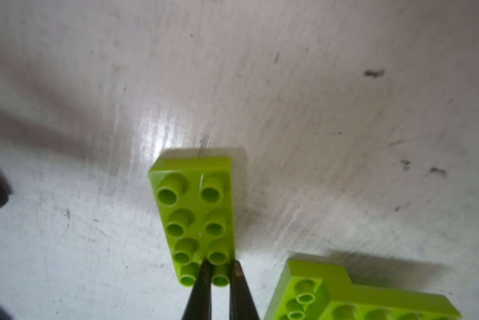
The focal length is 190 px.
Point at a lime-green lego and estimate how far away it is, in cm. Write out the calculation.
Position in the image: (191, 183)
Endpoints: (162, 223), (232, 220)
Size in pixels = √((232 − 162)² + (223 − 220)²) = 70 px
Physical size ≈ 3.1 cm
Depth = focal length × physical size / size in pixels = 190 × 3.1 / 70 = 8.4 cm
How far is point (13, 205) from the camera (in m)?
0.093
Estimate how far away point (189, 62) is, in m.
0.066
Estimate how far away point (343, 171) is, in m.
0.084
